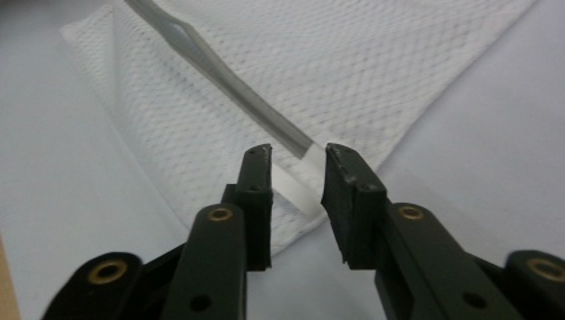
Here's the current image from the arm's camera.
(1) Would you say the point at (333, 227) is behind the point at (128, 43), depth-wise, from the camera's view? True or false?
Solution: false
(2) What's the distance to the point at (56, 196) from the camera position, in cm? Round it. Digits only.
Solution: 18
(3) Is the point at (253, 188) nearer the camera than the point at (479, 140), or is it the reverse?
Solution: point at (253, 188)
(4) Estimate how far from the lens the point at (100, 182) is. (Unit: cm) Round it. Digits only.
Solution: 18
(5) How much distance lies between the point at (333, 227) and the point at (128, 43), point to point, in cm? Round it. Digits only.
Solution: 21
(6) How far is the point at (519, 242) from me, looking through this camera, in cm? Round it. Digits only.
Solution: 12
